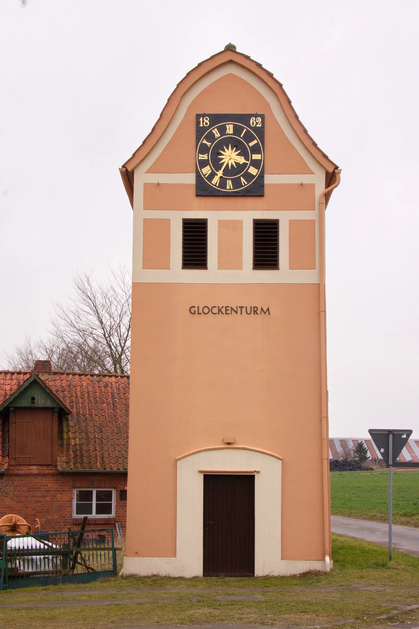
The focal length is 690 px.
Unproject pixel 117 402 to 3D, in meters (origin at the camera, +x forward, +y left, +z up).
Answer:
(23.80, 3.19, -3.03)

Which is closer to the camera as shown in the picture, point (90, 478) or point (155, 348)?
point (155, 348)

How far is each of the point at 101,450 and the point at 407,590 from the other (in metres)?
12.2

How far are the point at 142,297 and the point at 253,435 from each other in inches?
154

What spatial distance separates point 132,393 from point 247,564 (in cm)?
433

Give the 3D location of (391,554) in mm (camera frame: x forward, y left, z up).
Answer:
(15195, -4025, -5307)

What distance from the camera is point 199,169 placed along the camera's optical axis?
15797 mm

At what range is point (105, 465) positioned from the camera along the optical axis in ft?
71.3

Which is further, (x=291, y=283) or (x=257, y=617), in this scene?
(x=291, y=283)

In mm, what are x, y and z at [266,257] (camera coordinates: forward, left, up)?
(15633, -1302, 1283)

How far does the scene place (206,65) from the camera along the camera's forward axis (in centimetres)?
1611

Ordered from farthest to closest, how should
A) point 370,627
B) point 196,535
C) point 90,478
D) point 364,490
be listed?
point 364,490
point 90,478
point 196,535
point 370,627

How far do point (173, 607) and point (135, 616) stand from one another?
0.92 metres

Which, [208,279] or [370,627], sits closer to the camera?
[370,627]

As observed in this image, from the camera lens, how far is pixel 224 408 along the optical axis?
49.1 ft

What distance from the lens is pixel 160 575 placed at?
46.8ft

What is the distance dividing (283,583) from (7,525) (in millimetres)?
8388

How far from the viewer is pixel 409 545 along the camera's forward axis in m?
19.3

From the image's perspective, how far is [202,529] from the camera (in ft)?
47.5

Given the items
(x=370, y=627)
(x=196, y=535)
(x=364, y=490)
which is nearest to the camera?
(x=370, y=627)

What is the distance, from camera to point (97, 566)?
1561 cm

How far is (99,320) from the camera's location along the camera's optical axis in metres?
39.2

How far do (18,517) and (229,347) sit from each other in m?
8.35
